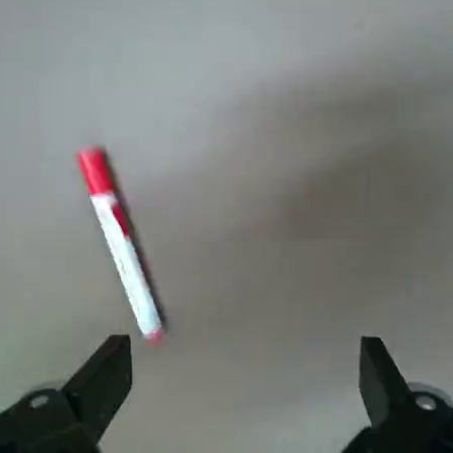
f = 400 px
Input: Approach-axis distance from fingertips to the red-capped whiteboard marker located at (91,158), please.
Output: 4.0 in
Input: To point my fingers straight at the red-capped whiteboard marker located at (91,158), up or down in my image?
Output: up
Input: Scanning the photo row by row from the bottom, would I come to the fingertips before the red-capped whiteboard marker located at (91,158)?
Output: yes
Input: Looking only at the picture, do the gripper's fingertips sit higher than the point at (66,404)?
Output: yes
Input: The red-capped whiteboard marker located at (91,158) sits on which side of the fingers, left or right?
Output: left
